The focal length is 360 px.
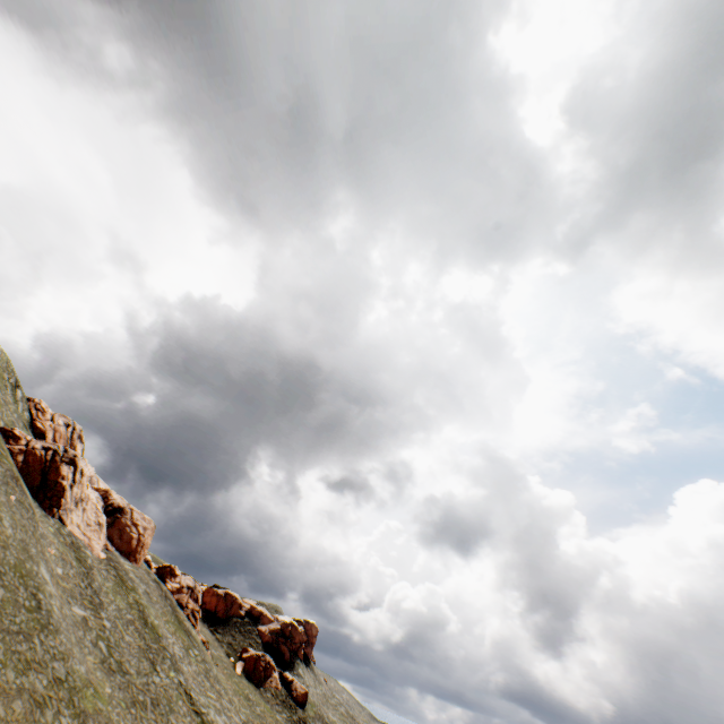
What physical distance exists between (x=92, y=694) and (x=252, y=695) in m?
36.2

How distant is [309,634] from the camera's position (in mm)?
79625

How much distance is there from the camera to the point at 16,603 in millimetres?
24047

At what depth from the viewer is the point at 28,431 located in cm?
5275

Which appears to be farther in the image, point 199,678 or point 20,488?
point 199,678

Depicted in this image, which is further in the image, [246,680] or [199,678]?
[246,680]

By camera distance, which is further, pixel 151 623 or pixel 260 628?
pixel 260 628

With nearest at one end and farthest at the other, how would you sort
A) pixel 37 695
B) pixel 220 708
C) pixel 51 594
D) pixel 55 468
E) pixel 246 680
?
pixel 37 695, pixel 51 594, pixel 220 708, pixel 55 468, pixel 246 680

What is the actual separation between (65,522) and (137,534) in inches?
491

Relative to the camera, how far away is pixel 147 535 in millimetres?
52750

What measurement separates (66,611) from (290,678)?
46.6 metres

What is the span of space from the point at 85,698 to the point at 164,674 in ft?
41.2

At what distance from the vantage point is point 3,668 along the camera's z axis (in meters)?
20.2

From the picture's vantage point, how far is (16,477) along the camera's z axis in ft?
115

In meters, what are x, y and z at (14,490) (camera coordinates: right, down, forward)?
(-32.16, 11.87, 33.47)

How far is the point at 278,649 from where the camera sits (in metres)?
65.8

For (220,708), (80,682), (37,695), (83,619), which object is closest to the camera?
(37,695)

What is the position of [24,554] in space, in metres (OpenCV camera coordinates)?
(-26.09, 14.90, 27.97)

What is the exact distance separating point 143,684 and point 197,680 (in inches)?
405

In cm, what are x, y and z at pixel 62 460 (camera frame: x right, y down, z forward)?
(-3562, 1178, 4309)

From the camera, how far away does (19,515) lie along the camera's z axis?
1236 inches

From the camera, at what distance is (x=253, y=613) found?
70062mm

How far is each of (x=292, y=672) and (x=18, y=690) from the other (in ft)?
194
